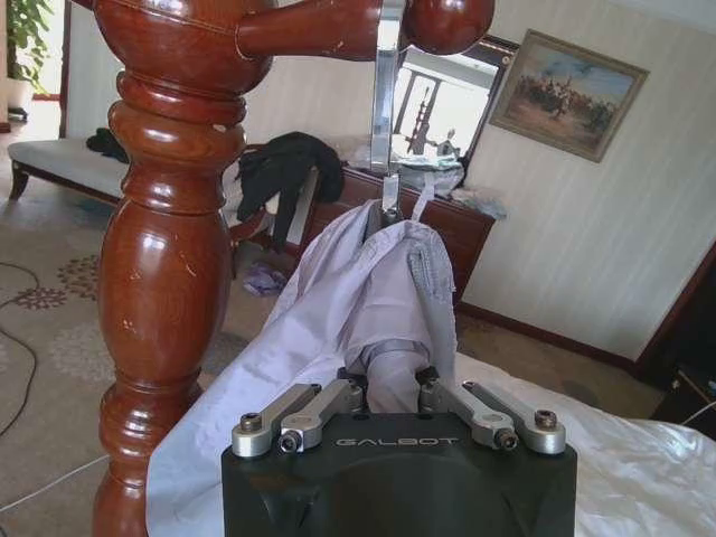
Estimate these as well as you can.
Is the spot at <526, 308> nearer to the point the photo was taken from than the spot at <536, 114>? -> no
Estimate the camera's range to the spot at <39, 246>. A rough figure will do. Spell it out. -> two hundred fifty-two centimetres
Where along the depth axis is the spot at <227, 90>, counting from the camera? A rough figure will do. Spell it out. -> twenty-three centimetres
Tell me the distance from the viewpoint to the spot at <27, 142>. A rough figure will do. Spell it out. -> two hundred eighty-nine centimetres
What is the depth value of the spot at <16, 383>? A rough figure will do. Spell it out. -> one hundred sixty-four centimetres
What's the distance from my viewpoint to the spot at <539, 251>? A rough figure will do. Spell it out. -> three hundred thirty-two centimetres
